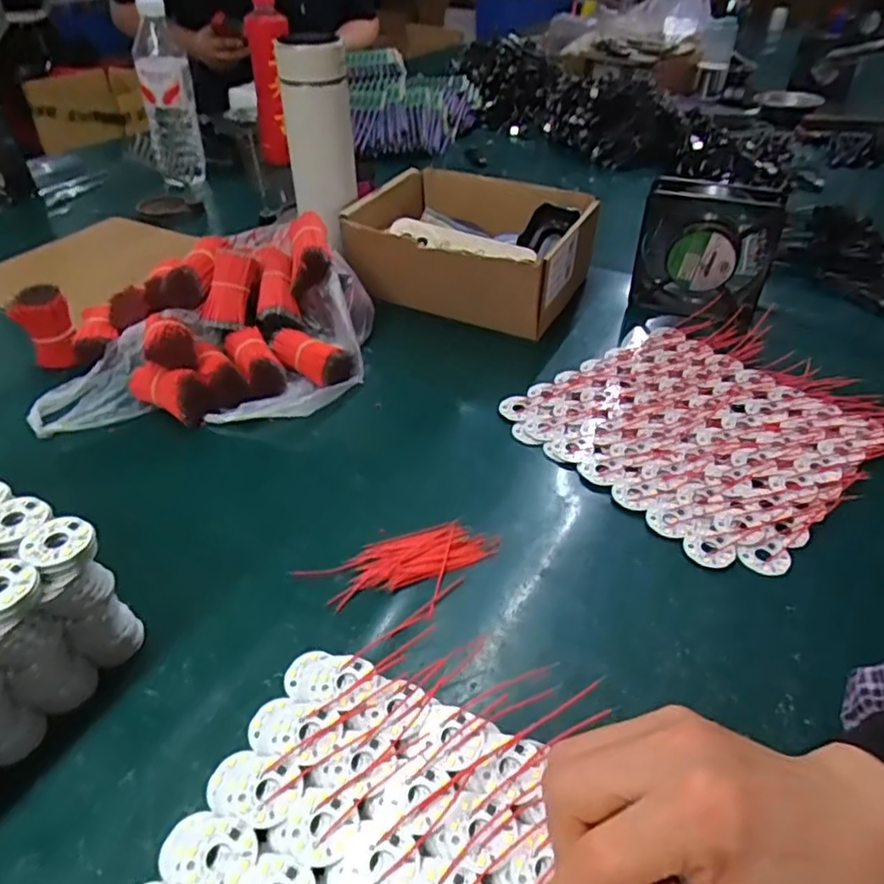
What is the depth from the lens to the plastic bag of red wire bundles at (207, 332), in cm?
58.8
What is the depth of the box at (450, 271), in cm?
68.2
